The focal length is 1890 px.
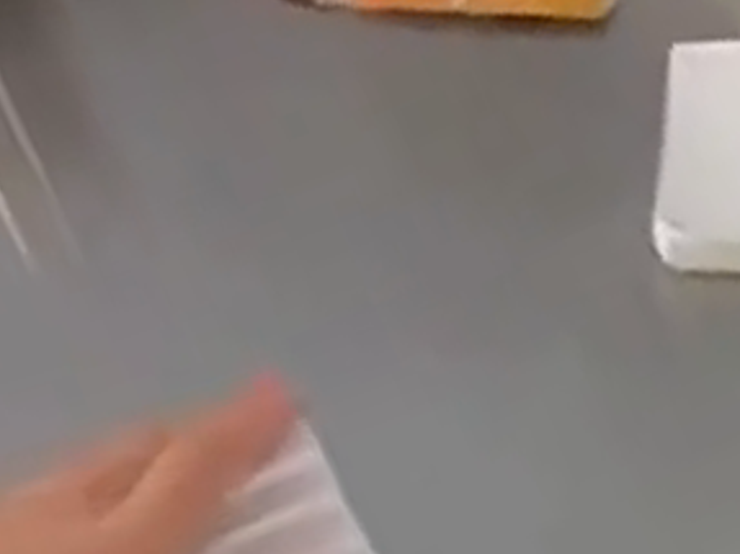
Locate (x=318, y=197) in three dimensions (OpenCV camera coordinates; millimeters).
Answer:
(-20, -31, 747)

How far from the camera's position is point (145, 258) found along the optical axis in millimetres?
784

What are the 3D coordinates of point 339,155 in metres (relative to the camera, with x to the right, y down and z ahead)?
(-0.012, -0.047, 0.745)

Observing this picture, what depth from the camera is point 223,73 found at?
2.519 ft

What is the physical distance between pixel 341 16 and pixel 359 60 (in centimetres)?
1.8

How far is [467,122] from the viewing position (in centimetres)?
71.6

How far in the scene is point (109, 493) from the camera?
1.592 ft

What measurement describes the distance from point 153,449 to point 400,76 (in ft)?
0.90

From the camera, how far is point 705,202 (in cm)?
63.2

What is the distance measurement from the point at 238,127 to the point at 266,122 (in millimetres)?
14

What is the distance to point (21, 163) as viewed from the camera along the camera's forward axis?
2.599ft

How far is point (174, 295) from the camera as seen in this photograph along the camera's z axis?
77.1 centimetres

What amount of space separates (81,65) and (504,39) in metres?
0.18

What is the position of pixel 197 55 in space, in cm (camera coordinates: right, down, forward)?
(-6.8, -8.9, 77.2)

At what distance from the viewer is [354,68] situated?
74.1 cm

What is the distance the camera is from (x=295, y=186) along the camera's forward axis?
751mm
